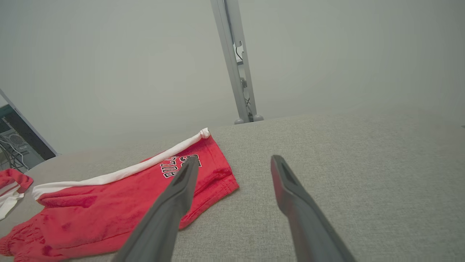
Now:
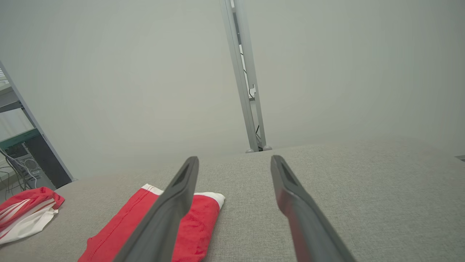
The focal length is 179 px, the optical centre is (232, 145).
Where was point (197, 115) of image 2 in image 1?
[178, 82]
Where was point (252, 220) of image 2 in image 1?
[220, 211]
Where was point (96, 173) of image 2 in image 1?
[80, 148]
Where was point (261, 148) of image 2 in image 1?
[251, 116]
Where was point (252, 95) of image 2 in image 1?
[239, 55]
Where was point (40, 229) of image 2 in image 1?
[3, 216]
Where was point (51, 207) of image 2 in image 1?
[16, 191]
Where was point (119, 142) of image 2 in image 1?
[97, 115]
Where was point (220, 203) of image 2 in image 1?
hidden
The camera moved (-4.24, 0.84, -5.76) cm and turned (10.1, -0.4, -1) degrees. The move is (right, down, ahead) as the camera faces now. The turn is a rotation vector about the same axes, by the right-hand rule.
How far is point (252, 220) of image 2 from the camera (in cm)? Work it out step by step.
Match in image 1: (220, 211)
Lens distortion: small
With the camera's turn undone = (220, 211) rotated by (-10.1, 0.4, 1) degrees = (219, 249)
Disparity in x = 219 - 252 = -33 px
Pixels from centre = 219 - 232 = -13 px
Depth = (focal length * move right - pixels from centre * move ahead) / disparity = (179 * (-4.24) - (-13) * (-5.76)) / (-33) = (-758.96 - 74.88) / (-33) = -833.84 / (-33) = 25.3 cm
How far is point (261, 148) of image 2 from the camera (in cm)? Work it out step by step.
Match in image 1: (251, 116)
Lens distortion: small
With the camera's turn undone = (251, 116) rotated by (-10.1, 0.4, 1) degrees = (252, 148)
Disparity in x = 252 - 261 = -9 px, too small to triangulate
Estimated depth ~ 78.3 cm
